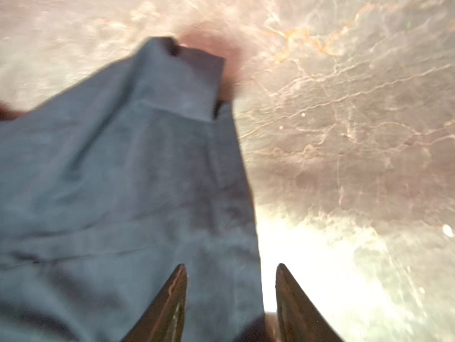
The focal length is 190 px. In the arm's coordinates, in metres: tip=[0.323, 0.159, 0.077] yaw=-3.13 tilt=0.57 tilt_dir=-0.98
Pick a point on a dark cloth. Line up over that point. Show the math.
Dark cloth: at (103, 188)
Spot straight below the gripper: (253, 232)
Offset right in the image: about -0.138 m
Offset up in the image: about 0.032 m
Image right, in the arm's axes = (cos(yaw), sin(yaw)) = (cos(-3.13), sin(-3.13)) = (-1.000, -0.012)
Image up, in the arm's axes = (-sin(yaw), cos(yaw)) = (0.012, -1.000)
Move = offset right * image right + offset up * image up = -0.138 * (-1.000, -0.012) + 0.032 * (0.012, -1.000) = (0.138, -0.030) m
Target = tip + move = (0.323, 0.159) + (0.138, -0.030) = (0.461, 0.129) m
Distance to move = sqrt(0.138^2 + (-0.030)^2) = 0.141 m
Lined up already (within 0.02 m)? 0.141 >= 0.02, so no
